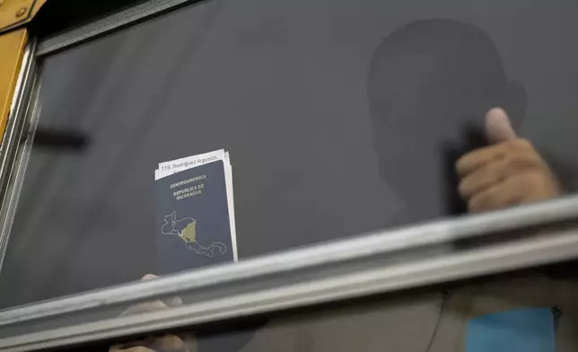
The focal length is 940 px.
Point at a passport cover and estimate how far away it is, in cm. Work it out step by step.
Location: (192, 219)
Endpoints: (186, 268), (199, 166)
Size in pixels = √((199 - 186)² + (268 - 166)²) = 103 px
Actual size ≈ 11.8 cm
Depth = focal length × actual size / size in pixels = 940 × 11.8 / 103 = 107.7 cm
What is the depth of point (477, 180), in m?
0.89
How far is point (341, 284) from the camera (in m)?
0.89
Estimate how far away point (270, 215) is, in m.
1.07
